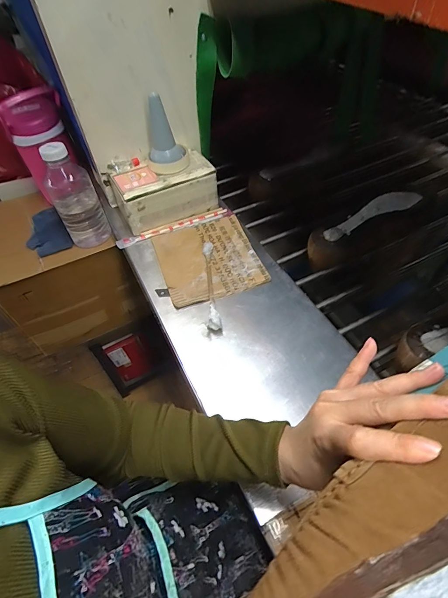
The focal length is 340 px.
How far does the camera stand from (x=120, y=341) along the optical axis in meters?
1.116

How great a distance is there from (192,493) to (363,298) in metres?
0.672

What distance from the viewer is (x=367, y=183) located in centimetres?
84.1

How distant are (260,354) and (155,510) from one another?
0.786ft

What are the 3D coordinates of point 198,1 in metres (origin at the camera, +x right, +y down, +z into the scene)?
(-0.053, -0.615, 0.694)

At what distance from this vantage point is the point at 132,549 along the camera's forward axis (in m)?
0.237

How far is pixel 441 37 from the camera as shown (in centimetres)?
91.6

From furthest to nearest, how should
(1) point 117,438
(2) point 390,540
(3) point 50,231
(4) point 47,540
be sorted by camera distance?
(3) point 50,231
(1) point 117,438
(4) point 47,540
(2) point 390,540

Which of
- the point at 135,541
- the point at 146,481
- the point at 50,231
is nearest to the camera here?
the point at 135,541

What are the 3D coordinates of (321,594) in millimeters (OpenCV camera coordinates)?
(47, 143, 162)

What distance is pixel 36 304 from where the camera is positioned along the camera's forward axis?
81.5cm

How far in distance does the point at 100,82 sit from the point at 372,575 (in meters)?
0.731

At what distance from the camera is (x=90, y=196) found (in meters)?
0.771

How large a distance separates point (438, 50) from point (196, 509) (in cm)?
126.5

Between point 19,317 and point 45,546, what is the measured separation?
75.9 cm

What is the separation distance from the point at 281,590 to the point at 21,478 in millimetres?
155

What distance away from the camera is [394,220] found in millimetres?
666

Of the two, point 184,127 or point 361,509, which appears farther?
point 184,127

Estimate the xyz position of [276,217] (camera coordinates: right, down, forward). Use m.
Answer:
(0.122, -0.187, 0.776)

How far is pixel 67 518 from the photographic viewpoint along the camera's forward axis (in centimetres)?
20.8

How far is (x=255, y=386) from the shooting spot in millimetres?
465

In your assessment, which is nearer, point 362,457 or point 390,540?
point 390,540
